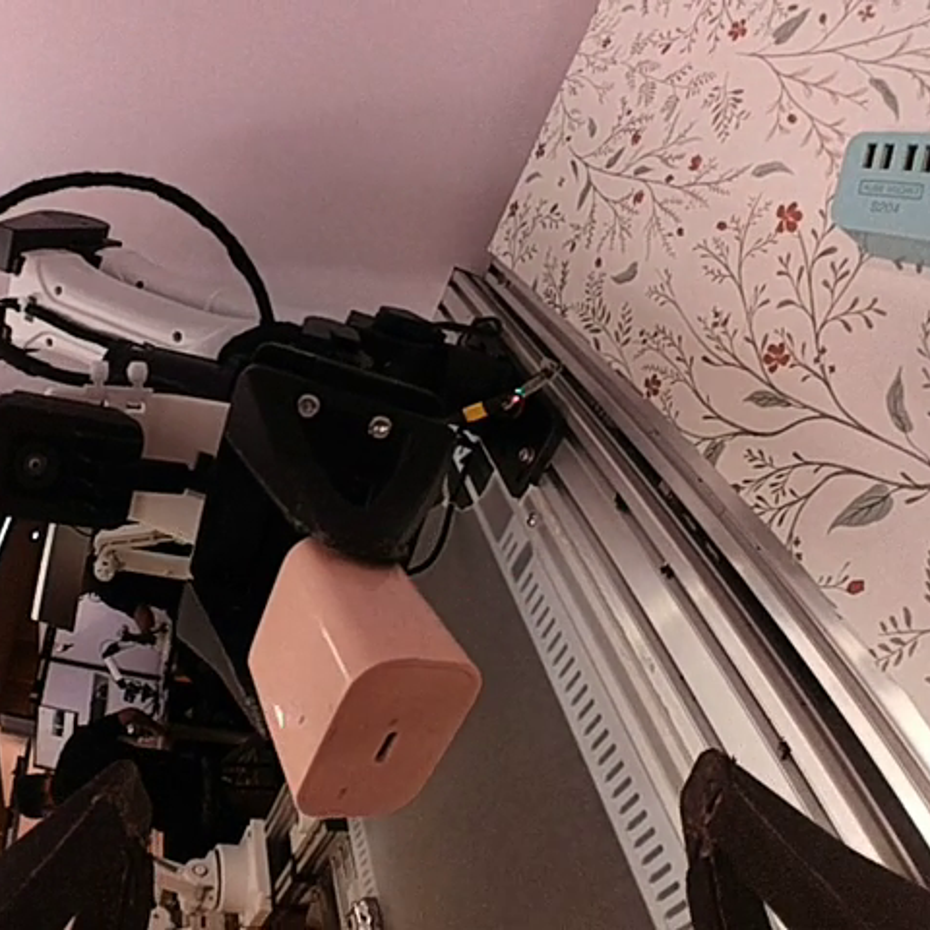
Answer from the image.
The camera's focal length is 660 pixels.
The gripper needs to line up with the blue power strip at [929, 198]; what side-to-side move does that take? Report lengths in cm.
20.0 cm to the right

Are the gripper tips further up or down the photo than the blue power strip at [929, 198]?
down

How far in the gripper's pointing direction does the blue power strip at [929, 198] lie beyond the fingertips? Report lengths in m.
0.148 m

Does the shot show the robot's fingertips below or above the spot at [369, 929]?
above

